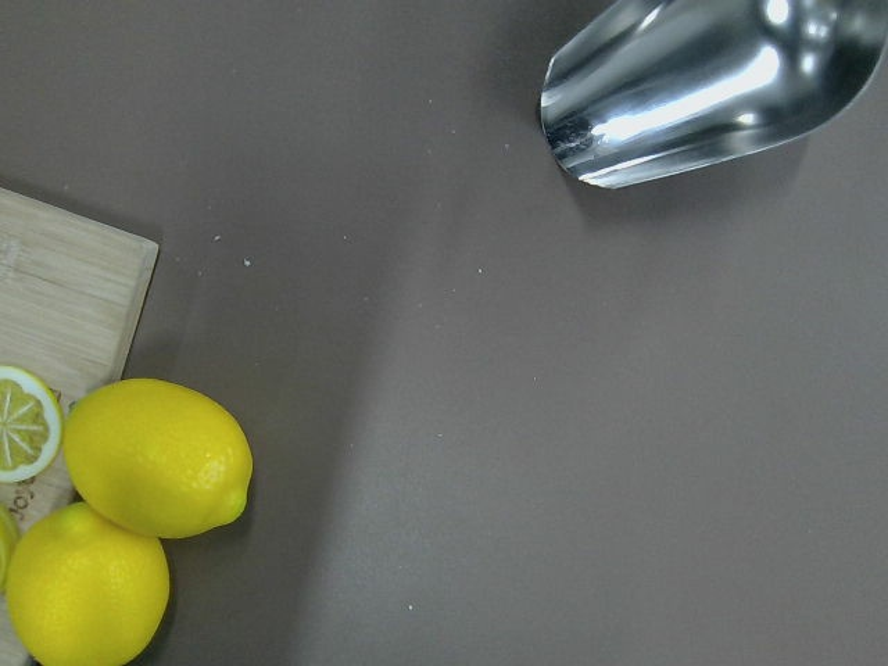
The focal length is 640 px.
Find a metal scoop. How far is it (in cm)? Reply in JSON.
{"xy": [670, 86], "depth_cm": 30.1}
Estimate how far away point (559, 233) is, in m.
0.323
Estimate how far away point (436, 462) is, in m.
0.333
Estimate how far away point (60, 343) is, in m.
0.316
